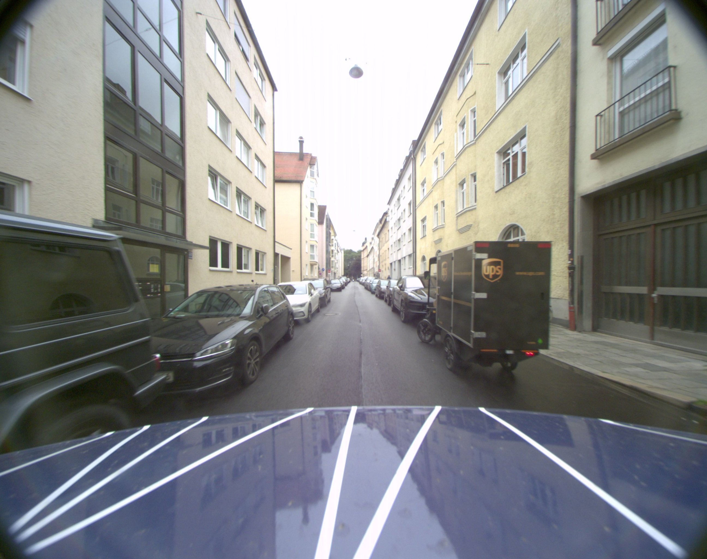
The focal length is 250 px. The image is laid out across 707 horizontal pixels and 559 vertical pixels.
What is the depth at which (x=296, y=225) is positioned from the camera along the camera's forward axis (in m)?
27.6

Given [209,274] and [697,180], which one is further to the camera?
[209,274]

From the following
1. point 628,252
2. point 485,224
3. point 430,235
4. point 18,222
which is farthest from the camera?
point 430,235

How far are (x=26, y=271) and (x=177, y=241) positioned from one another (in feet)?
25.2

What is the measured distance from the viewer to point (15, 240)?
4.20 metres

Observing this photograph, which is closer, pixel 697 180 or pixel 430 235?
pixel 697 180

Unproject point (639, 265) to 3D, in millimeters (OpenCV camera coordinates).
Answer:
(6321, -369, 5520)

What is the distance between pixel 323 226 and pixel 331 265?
917 centimetres

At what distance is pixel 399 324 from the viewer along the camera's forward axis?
8886mm

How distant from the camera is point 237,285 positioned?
1190 centimetres

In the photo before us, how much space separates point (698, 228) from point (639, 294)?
1.55 meters

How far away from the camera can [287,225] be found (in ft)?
90.3

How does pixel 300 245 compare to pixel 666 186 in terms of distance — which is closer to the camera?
pixel 666 186

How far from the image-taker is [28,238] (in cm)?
432

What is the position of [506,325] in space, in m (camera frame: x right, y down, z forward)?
(1.86, 0.53, 3.05)

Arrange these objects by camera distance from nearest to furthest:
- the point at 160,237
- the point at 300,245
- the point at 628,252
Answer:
the point at 628,252 → the point at 160,237 → the point at 300,245

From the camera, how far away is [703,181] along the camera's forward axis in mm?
4511

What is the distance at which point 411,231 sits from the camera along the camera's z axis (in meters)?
26.9

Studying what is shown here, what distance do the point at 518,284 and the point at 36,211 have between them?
7.89m

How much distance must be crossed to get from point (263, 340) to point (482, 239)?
10.8 metres

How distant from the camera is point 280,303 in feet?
19.6

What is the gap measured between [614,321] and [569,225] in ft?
8.74

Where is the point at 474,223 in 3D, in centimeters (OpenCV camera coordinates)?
(590, -291, 1228)
